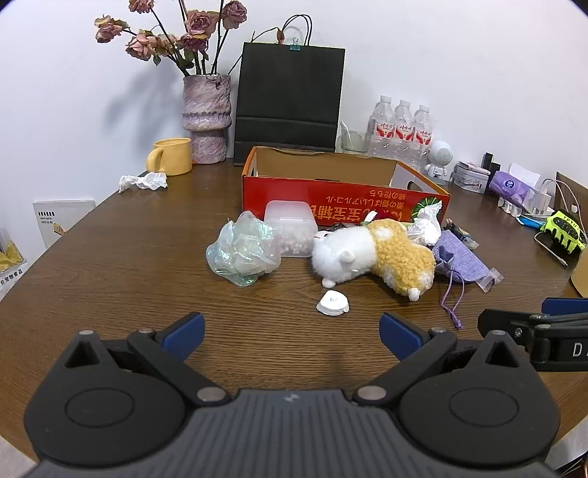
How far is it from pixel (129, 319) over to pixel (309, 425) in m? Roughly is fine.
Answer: 0.24 m
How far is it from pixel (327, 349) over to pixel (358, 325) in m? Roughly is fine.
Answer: 0.04 m
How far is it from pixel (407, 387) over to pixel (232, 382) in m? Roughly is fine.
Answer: 0.16 m
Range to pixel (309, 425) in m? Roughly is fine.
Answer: 0.05 m
